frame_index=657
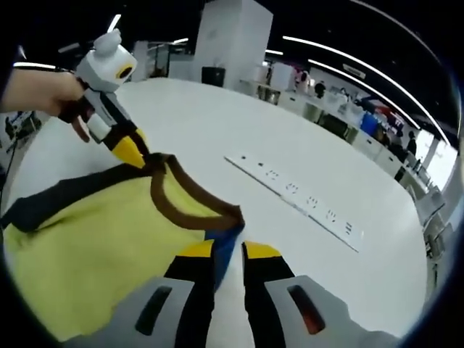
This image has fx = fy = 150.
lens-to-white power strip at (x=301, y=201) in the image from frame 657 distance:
222 mm
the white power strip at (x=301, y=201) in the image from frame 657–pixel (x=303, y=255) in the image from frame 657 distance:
94 mm
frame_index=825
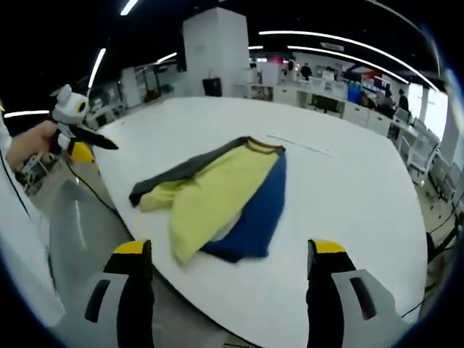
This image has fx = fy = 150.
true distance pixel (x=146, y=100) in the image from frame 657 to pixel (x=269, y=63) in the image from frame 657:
6594 mm
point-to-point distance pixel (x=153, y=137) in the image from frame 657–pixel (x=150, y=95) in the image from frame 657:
512 mm
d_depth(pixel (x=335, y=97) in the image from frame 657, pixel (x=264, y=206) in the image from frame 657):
1220 mm
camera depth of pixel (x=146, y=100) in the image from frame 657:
547 mm
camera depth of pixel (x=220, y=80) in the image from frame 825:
2550 mm
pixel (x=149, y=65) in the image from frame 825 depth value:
4553 mm
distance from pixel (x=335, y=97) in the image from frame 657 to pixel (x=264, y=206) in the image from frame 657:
2050 mm
